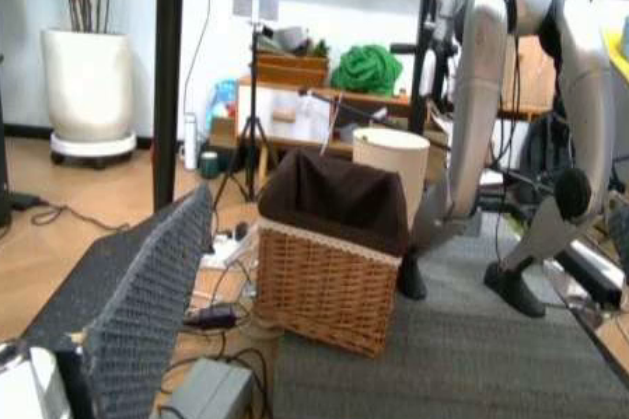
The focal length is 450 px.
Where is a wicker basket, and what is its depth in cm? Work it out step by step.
Pixel: (324, 287)
Edges: (258, 270), (391, 307)
Size in pixels = sqrt((391 - 258)^2 + (307 - 270)^2) = 138 px
Physical size: about 29.1 cm
Distance from the camera = focal length * physical size / size in pixels = 450 * 29.1 / 138 = 94.9 cm
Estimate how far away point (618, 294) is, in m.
1.320
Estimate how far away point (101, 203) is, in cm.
186.8
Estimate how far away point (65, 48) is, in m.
2.061
